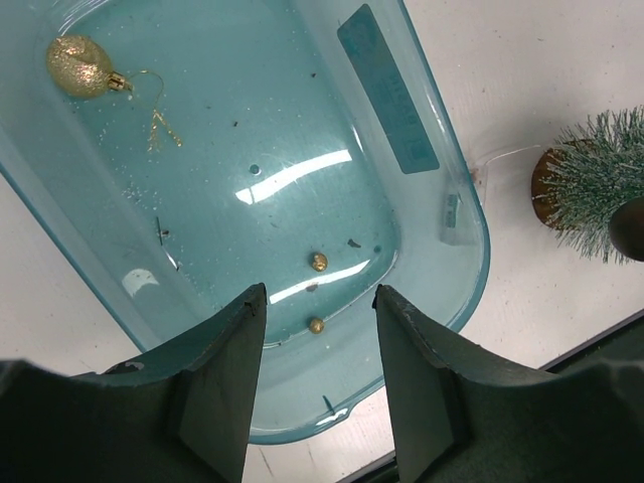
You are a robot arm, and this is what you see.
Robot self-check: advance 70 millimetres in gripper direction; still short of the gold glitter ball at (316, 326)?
yes
